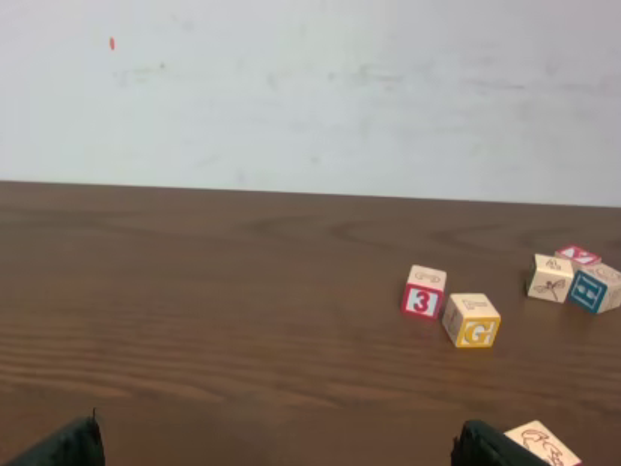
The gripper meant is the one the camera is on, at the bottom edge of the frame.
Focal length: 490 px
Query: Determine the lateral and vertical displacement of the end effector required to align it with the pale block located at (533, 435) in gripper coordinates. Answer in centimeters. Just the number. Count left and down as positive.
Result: -13.8, 12.5
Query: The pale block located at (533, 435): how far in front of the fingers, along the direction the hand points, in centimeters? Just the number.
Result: 12.8
